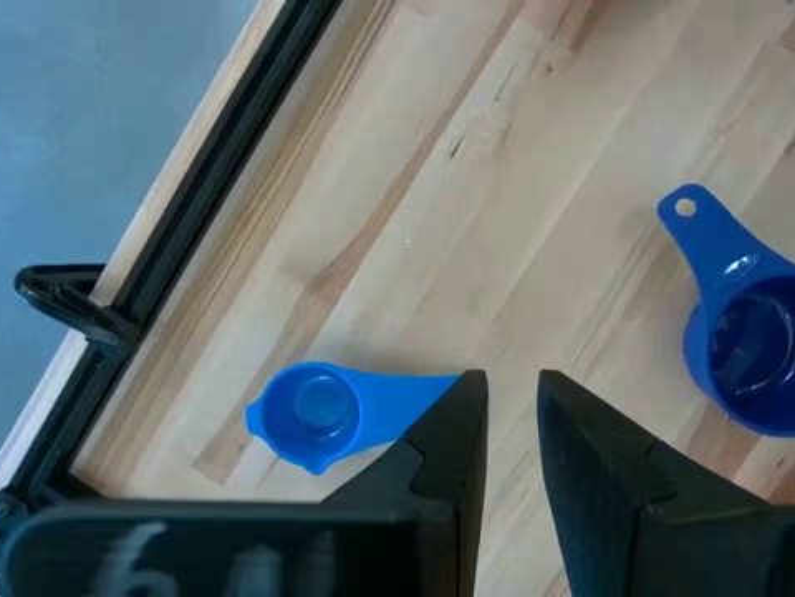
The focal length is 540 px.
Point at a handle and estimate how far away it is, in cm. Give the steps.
Pixel: (727, 256)
Endpoints: (697, 184), (749, 282)
Span in the image = sqrt((749 - 697)^2 + (282 - 184)^2) = 111 px
Actual span ≈ 5.8 cm
Distance from the camera = focal length * actual span / span in the image = 540 * 5.8 / 111 = 28.2 cm
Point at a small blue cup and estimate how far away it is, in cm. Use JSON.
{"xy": [330, 412], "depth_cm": 33.5}
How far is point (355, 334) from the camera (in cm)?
33.9
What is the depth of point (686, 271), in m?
0.326
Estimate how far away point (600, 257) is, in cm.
32.8
